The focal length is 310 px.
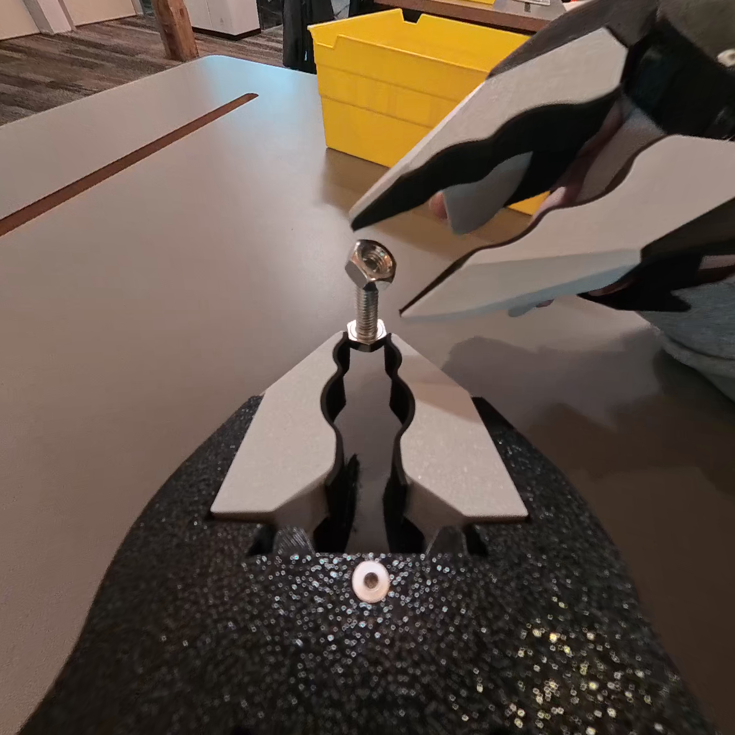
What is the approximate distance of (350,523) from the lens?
0.150m

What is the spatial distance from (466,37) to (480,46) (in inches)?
0.84

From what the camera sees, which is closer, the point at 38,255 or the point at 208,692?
the point at 208,692

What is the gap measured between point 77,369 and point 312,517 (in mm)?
199

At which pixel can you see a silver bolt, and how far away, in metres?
(364, 308), 0.122 metres

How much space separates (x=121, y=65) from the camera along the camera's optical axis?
244.4cm

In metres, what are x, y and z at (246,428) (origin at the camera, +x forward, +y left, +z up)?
(0.083, 0.033, -0.017)

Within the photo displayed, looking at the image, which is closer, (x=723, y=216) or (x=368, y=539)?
(x=723, y=216)

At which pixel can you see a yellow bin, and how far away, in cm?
(397, 91), 30.4 cm

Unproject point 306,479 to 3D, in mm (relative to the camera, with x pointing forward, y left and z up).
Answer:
(70, 14, -25)

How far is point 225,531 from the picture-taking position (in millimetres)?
60

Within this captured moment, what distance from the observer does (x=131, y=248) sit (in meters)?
0.250

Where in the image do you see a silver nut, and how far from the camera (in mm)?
(371,264), 106 mm

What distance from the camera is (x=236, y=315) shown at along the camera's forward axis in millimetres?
219

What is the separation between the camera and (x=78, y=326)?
0.202m

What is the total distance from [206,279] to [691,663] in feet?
1.122

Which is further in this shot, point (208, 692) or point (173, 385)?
point (173, 385)

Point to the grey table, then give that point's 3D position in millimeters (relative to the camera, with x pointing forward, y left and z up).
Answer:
[139, 298], at (220, 163, 49)

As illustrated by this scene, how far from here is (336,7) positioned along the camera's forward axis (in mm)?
1505

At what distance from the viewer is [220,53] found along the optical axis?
284.4 centimetres

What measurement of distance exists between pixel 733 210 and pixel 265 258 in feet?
0.849
